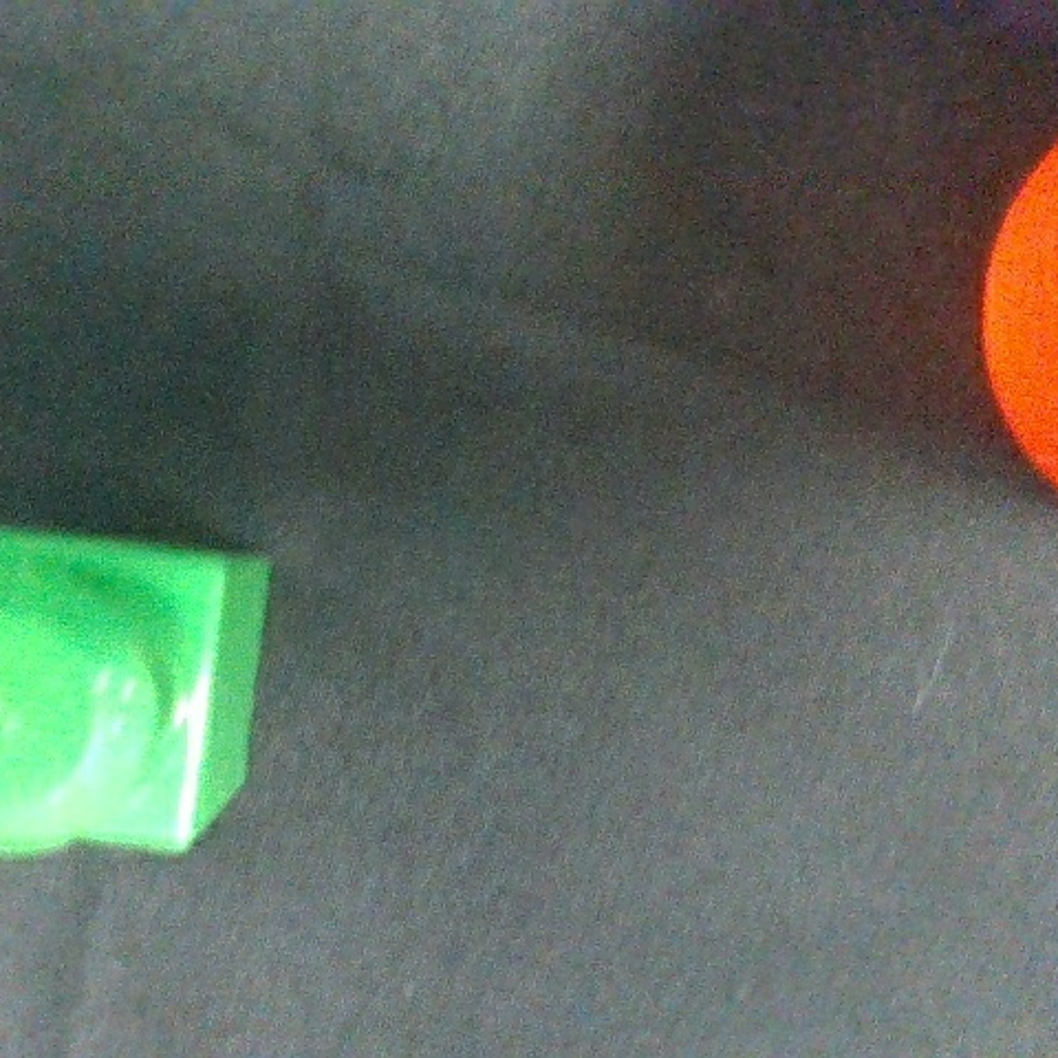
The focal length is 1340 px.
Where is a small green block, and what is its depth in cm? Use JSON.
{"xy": [65, 693], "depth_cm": 12.5}
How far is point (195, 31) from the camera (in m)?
0.183
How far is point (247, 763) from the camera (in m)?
0.183
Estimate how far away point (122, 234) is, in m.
0.183
